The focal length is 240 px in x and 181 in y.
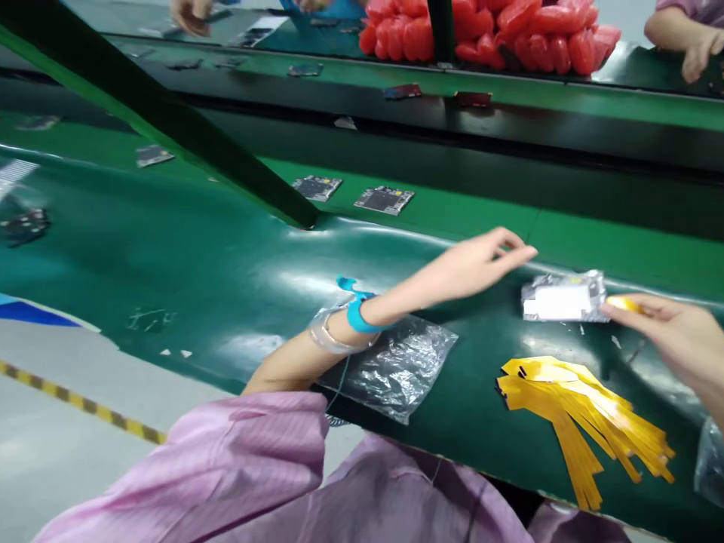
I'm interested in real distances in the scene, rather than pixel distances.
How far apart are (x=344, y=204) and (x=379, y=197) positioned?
67 mm

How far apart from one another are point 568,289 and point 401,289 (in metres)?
0.187

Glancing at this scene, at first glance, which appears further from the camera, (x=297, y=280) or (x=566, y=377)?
(x=297, y=280)

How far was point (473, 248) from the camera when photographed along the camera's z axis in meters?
0.220

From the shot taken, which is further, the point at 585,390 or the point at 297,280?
the point at 297,280

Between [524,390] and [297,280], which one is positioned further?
[297,280]

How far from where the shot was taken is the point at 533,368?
0.236 meters

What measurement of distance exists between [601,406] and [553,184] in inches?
17.38

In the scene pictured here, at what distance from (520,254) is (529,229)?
0.167 m

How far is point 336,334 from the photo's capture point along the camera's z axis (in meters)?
0.271

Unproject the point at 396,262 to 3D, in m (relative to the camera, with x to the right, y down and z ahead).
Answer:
(0.050, -0.019, 0.382)

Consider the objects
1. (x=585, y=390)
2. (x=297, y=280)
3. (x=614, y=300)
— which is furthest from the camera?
(x=297, y=280)

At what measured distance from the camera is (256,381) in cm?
32.3

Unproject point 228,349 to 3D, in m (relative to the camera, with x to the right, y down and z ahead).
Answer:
(-0.170, 0.148, 0.452)

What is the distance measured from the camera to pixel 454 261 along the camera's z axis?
0.215 metres

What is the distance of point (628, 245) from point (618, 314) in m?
0.211

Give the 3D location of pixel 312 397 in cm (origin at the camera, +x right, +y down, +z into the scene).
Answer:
(-4.2, 15.9, 26.8)

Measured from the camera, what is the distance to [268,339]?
1.408ft

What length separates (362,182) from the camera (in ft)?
1.663

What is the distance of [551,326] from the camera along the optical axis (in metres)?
0.242

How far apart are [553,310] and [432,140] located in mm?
512

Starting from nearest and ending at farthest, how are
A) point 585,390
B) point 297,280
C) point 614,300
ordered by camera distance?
point 614,300, point 585,390, point 297,280

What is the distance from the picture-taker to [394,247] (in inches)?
15.41
